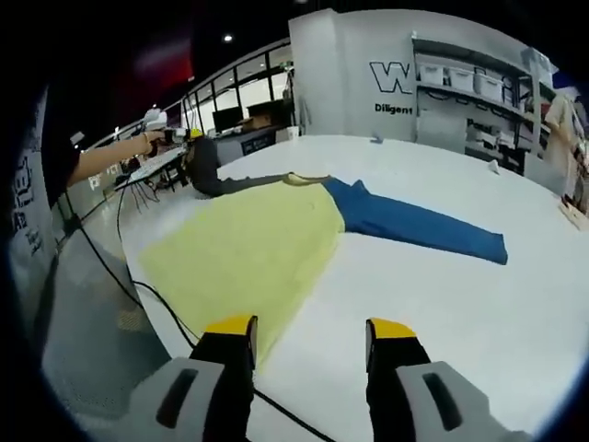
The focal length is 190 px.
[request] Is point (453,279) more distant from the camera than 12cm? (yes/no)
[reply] yes
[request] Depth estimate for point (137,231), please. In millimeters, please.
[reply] Somewhere near 421mm.
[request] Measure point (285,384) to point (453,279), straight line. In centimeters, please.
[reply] Approximately 23.7cm.
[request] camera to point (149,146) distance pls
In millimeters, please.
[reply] Close to 359mm.
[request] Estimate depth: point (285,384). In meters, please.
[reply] The camera is 0.136m from point (285,384).
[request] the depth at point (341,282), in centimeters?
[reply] The depth is 23.1cm.
